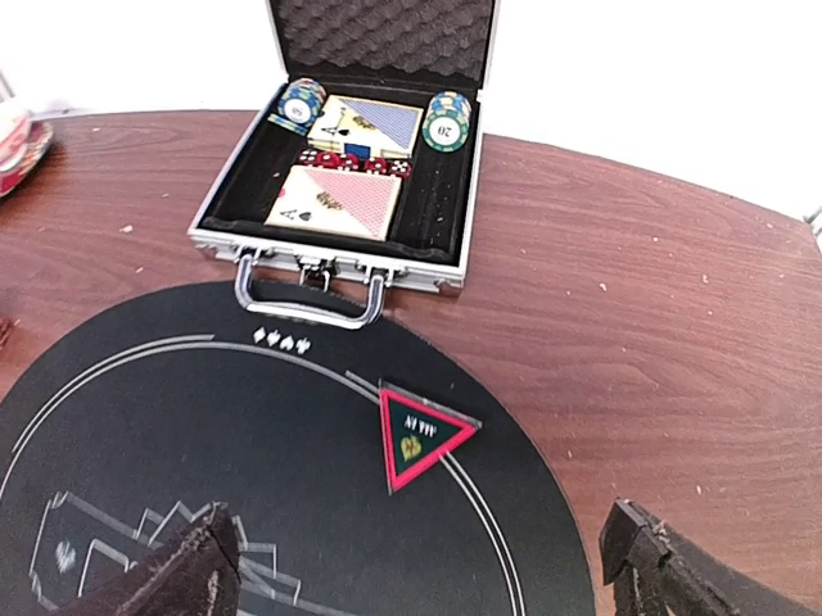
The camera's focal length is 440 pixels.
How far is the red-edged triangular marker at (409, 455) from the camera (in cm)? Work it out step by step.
Real size ~ 5.9 cm
Edges: (395, 491), (432, 402)
Apparent size = sqrt((432 - 395)**2 + (491 - 402)**2) = 96 px
Distance = focal length * real size / apparent size = 440 * 5.9 / 96 = 27.0 cm
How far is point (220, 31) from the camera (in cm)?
35.8
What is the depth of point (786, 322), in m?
0.314
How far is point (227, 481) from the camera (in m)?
0.237
